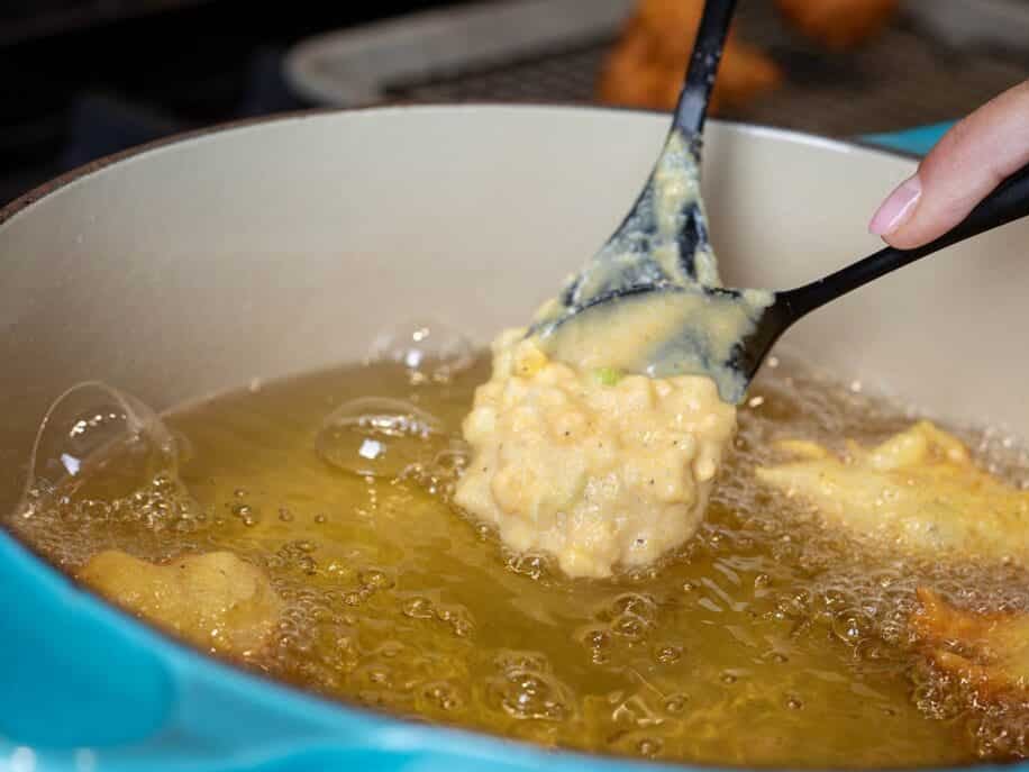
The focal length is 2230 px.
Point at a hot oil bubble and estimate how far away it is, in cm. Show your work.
Pixel: (100, 445)
Edges: (34, 445), (175, 445)
Size in the image = 175 - 34 = 141 px
Actual size ≈ 3.1 cm
Depth = focal length × actual size / size in the image = 2230 × 3.1 / 141 = 49.0 cm
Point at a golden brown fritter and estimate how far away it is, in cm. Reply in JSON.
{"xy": [922, 498], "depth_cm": 49.6}
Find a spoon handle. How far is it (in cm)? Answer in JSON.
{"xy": [984, 217], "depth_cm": 45.2}
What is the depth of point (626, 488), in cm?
46.2
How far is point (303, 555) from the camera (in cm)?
47.1
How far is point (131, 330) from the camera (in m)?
0.512
